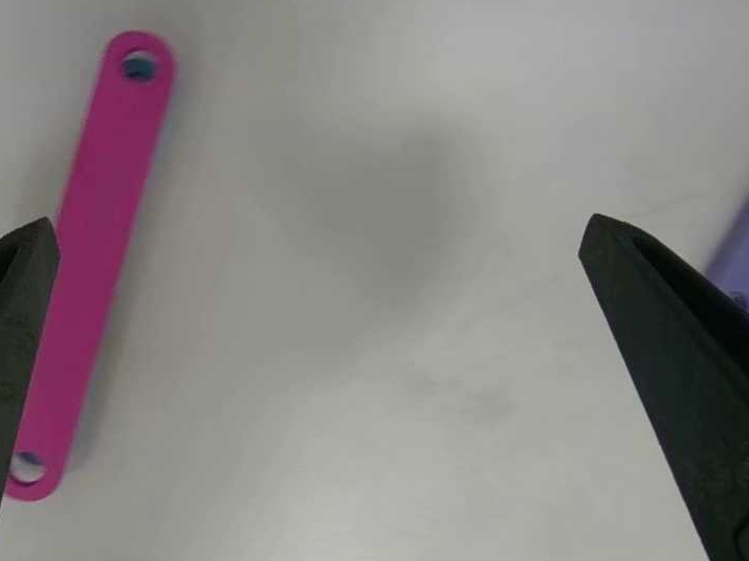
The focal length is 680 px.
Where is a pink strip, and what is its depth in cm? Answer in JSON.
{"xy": [129, 102], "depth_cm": 18.1}
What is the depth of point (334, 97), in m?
0.197
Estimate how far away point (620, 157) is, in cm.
20.5
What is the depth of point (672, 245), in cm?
20.8
